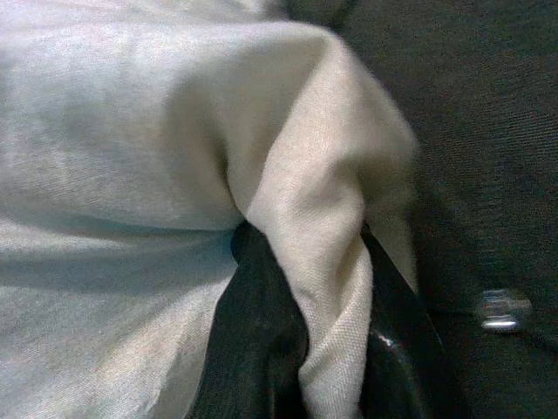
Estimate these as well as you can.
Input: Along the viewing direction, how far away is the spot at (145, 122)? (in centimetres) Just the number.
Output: 6.0
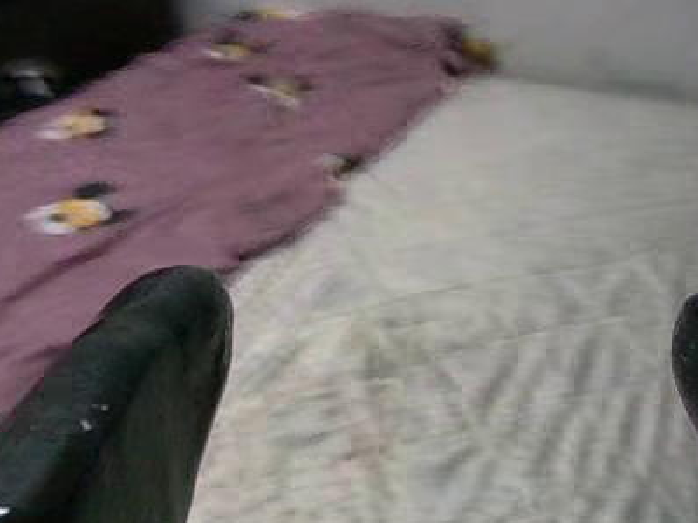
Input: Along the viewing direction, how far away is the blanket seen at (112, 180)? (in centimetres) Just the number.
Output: 97.6
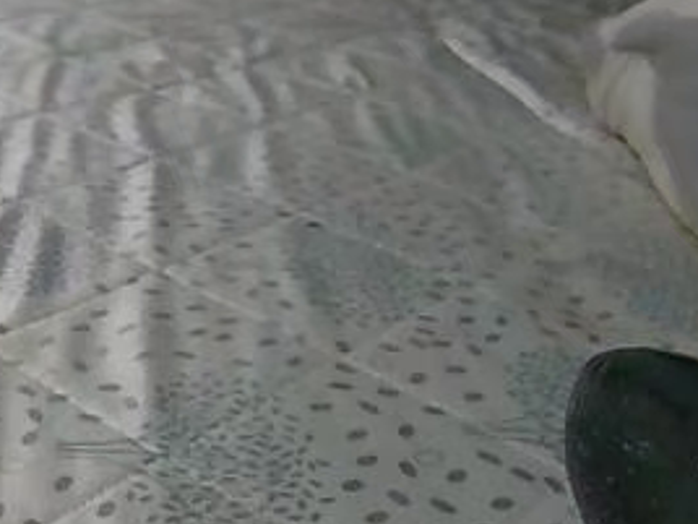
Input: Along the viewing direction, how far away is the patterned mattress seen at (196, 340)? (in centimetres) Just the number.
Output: 42.9
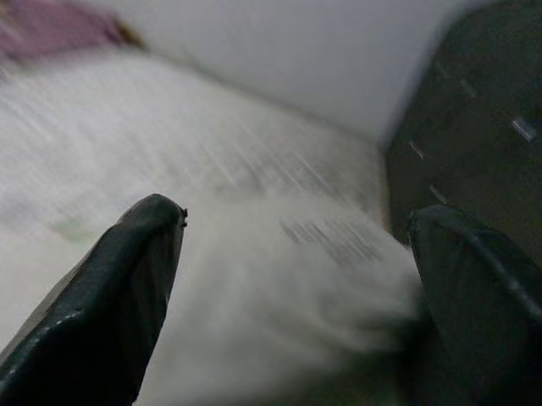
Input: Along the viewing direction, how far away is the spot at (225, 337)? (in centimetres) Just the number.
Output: 30.6
